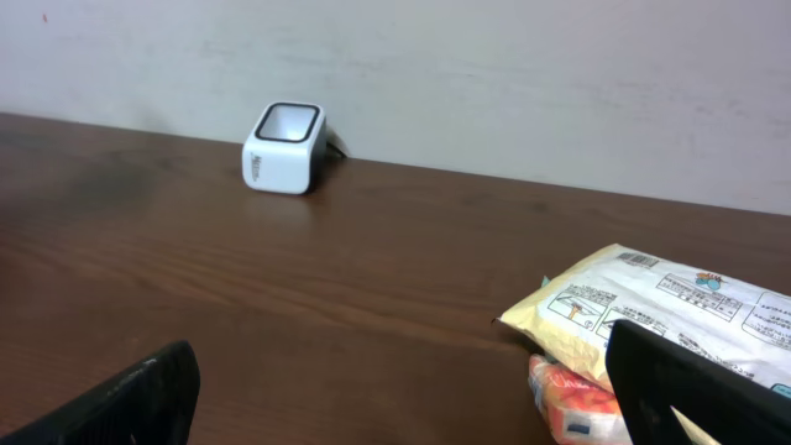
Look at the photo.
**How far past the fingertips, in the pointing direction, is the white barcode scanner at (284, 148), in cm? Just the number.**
41.4

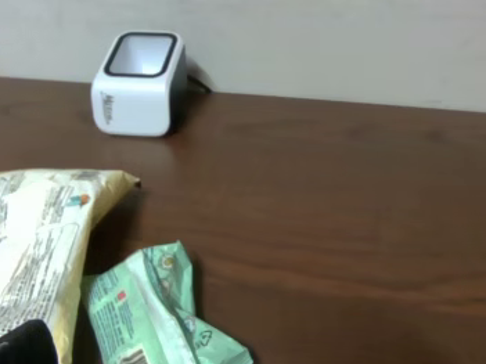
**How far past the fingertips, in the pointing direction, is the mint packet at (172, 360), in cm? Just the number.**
9.9

